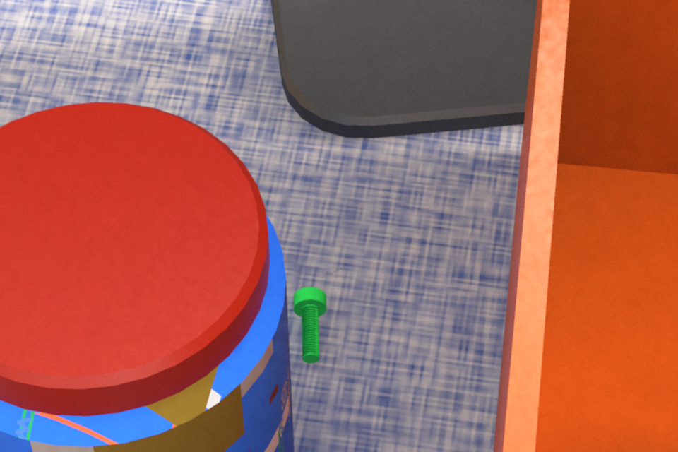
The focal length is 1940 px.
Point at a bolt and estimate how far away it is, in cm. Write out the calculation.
Position in the image: (310, 313)
Edge pixels: (309, 287), (309, 363)
Apparent size = 363 - 287 = 76 px
Actual size ≈ 2.3 cm
Depth = focal length * actual size / apparent size = 1940 * 2.3 / 76 = 58.7 cm
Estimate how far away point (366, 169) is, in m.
0.595
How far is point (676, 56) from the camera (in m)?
0.548
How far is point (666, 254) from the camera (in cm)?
57.1
